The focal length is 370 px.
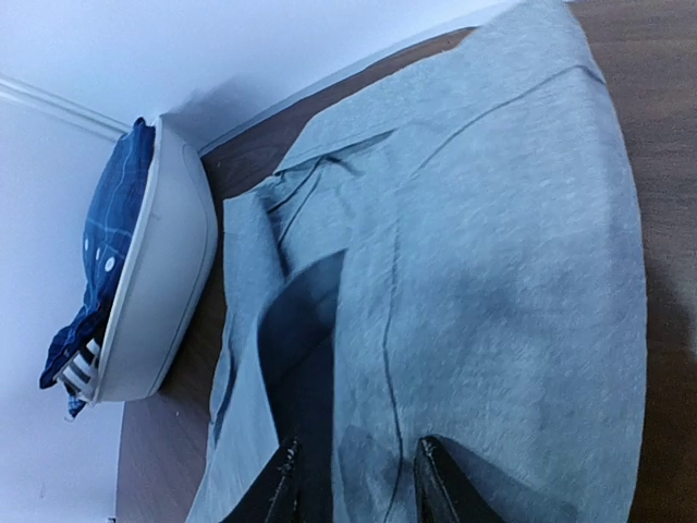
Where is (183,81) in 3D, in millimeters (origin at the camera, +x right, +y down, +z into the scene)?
(-188, -196, 345)

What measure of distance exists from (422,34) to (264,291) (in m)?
0.182

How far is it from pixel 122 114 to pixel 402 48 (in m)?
0.474

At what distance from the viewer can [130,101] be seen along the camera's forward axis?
416mm

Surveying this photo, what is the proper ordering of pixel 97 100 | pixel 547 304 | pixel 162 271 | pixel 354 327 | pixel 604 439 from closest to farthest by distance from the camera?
pixel 604 439, pixel 547 304, pixel 354 327, pixel 162 271, pixel 97 100

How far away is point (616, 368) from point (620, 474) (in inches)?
1.06

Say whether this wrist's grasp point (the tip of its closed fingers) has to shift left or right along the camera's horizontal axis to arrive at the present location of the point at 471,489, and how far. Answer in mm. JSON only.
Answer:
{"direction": "right", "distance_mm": 23}

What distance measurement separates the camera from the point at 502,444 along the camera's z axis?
0.085 m

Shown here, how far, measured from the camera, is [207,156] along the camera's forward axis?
1.473 feet

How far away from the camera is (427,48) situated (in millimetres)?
181

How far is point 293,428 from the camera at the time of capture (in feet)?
0.484

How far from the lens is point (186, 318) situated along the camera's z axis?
0.987ft

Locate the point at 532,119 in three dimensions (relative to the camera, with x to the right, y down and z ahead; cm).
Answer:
(5.8, -4.5, 10.4)

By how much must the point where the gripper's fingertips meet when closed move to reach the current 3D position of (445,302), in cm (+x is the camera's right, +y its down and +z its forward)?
(2.7, -4.1, 1.9)

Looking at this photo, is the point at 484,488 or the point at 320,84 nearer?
the point at 484,488

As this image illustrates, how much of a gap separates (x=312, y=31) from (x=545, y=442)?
0.281 m

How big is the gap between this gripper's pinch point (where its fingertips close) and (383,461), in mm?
23

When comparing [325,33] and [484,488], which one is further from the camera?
[325,33]

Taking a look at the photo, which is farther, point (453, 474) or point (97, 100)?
point (97, 100)

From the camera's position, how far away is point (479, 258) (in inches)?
4.21

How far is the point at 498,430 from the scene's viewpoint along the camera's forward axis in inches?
3.43

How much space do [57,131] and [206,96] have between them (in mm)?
333

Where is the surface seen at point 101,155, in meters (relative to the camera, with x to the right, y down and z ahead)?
(-0.429, -0.177, 0.511)

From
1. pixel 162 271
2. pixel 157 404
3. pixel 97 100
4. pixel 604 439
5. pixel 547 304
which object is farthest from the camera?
pixel 97 100

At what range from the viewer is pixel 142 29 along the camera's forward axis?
257 millimetres

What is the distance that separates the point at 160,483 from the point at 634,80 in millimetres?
473

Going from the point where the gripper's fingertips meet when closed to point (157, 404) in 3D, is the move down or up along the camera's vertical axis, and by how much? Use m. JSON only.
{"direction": "down", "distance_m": 0.108}
